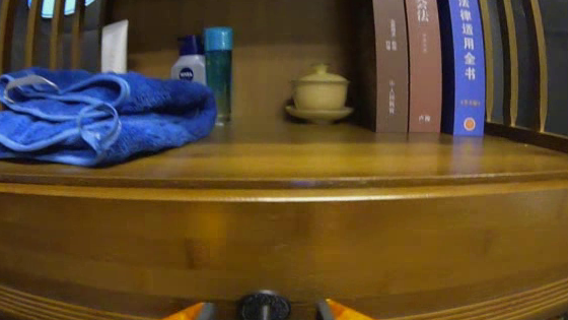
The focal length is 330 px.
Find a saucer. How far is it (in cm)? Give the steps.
Pixel: (333, 114)
Edge pixels: (288, 113), (347, 115)
Size in the image = sqrt((347 - 288)^2 + (115 - 113)^2) = 59 px
Real size ≈ 7.4 cm
Distance from the camera = focal length * real size / size in the image = 330 * 7.4 / 59 = 41.4 cm
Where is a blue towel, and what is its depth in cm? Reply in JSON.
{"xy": [89, 119], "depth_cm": 19.5}
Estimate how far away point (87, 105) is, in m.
0.210
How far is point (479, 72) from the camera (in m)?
0.291
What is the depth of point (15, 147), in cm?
18.5
